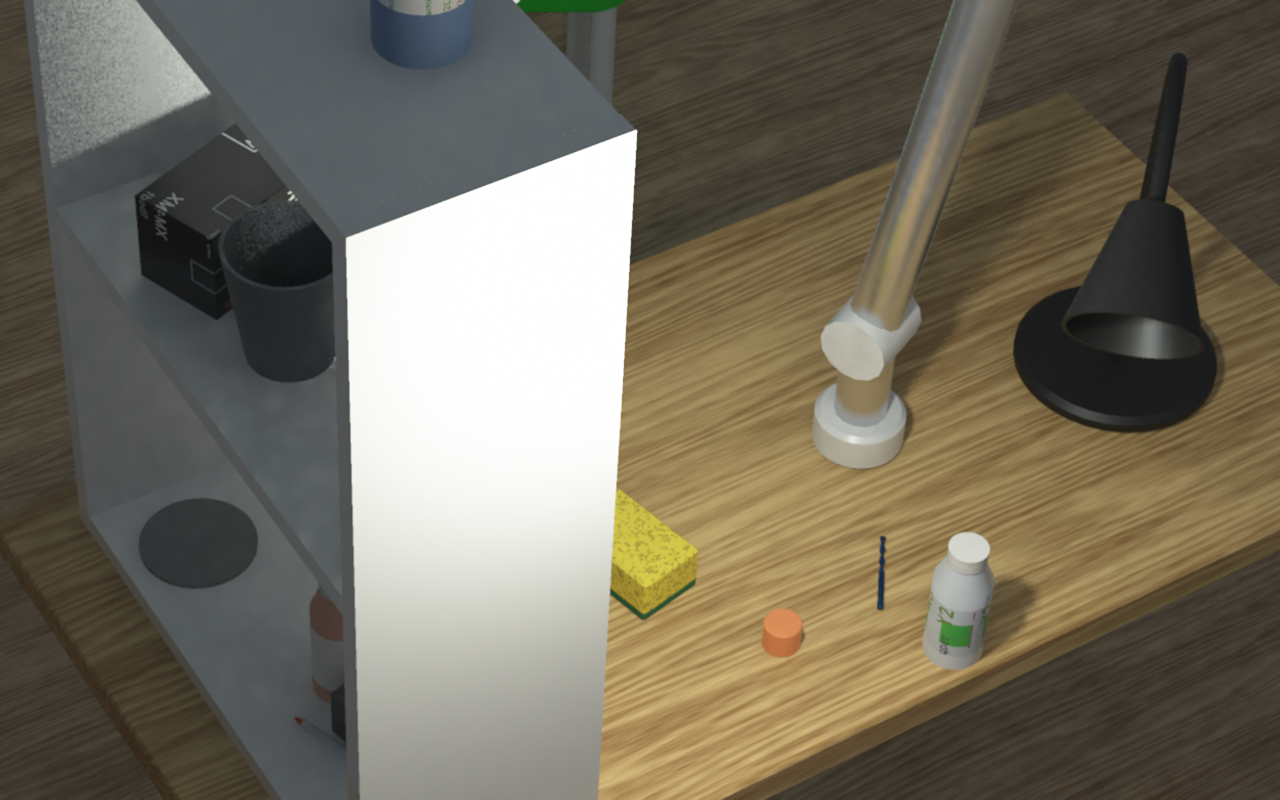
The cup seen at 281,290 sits 2.09 m from the camera.
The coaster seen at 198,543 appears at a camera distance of 2.48 m.
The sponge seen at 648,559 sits 2.47 m from the camera.
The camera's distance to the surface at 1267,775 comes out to 3.46 m.
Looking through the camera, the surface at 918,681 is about 2.44 m away.
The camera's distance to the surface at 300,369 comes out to 2.16 m.
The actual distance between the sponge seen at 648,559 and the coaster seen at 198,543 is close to 0.34 m.
